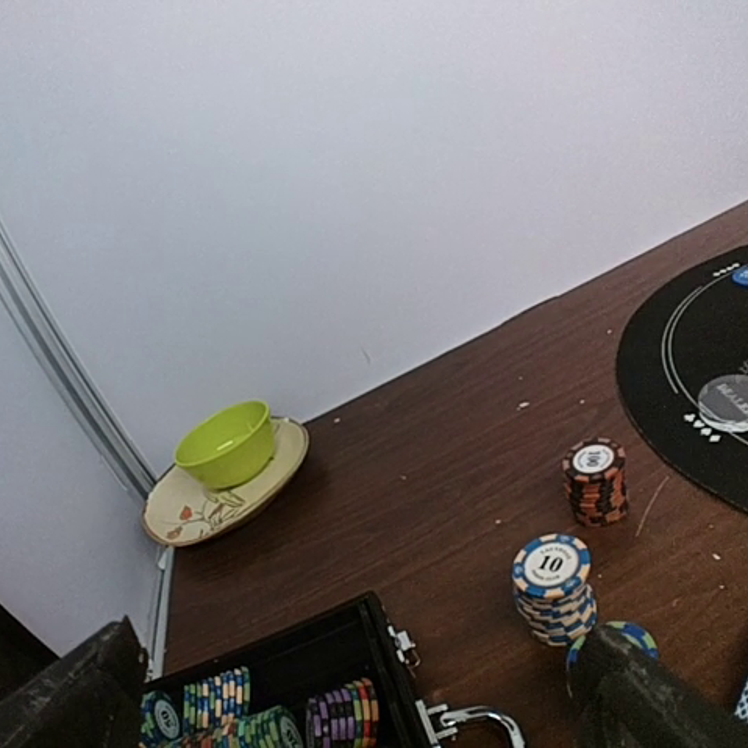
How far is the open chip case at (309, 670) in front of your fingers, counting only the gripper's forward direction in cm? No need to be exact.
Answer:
Around 12 cm
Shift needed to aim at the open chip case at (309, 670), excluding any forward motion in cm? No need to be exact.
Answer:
3 cm left, then 18 cm down
